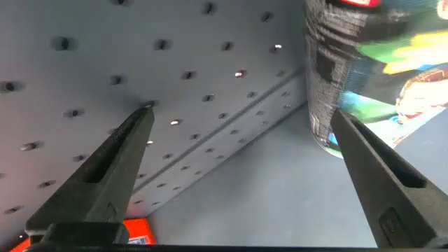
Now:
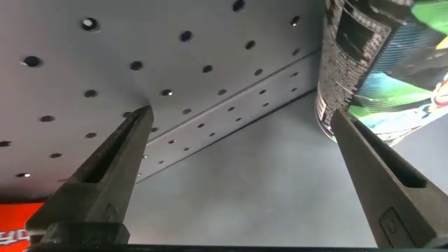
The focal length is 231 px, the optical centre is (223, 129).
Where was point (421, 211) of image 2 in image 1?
on the gripper
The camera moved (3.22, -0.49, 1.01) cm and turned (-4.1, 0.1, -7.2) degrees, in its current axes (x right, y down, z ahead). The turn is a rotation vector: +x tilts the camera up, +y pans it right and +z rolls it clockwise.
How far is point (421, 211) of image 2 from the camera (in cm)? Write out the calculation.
In image 1: it moves with the camera, so can't triangulate
Depth ≈ 6.8 cm
